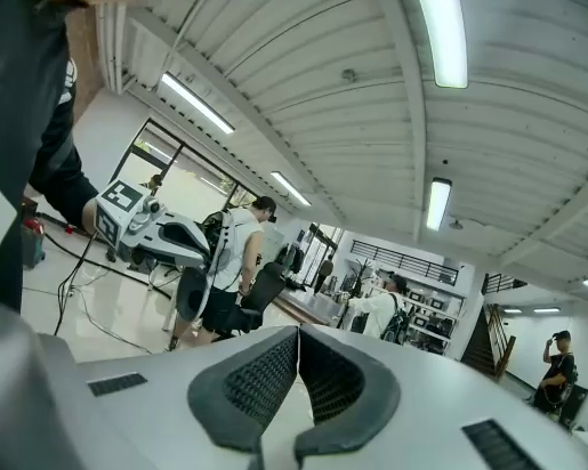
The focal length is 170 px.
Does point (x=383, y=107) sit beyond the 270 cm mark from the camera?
No.
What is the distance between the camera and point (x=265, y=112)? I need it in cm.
It's 203.2 cm away.
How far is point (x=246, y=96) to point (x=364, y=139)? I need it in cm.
It's about 156.8 cm.
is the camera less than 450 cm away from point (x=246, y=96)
Yes.
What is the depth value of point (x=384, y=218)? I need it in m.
Somewhere near 3.501 m.
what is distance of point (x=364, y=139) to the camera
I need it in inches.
Point (x=364, y=139) sits about 71.3 in away.
